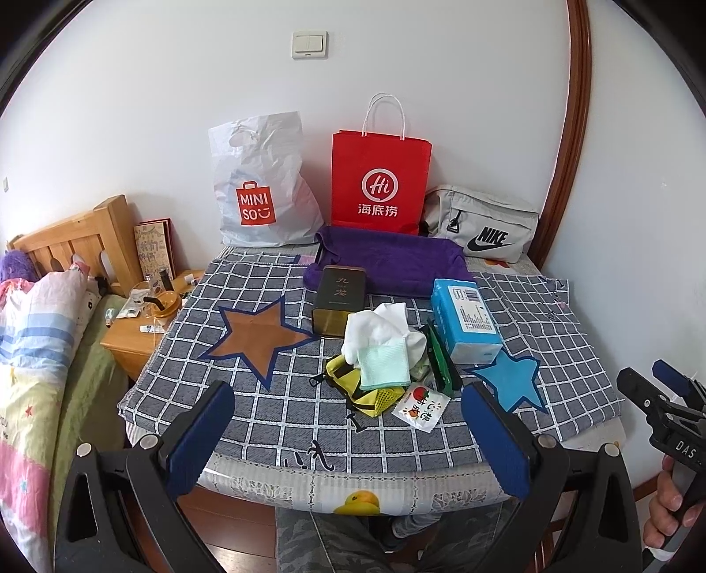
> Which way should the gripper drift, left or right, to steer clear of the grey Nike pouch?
Left
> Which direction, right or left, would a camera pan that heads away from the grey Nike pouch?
Left
